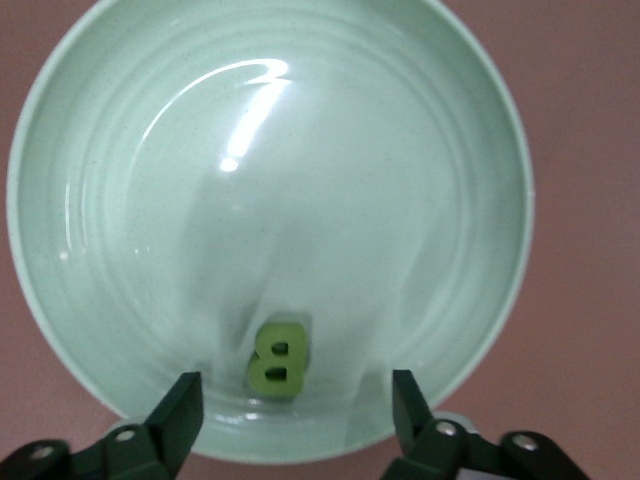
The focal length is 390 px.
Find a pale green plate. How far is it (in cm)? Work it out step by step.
Pixel: (120, 200)
Edge pixels: (9, 231), (530, 231)
Apparent span = 530 − 9 = 521 px
Real span ≈ 19.7 cm
Distance = focal length × real span / apparent span = 390 × 19.7 / 521 = 14.7 cm
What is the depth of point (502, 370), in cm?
20.1
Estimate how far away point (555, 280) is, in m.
0.20
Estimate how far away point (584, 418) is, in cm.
21.3
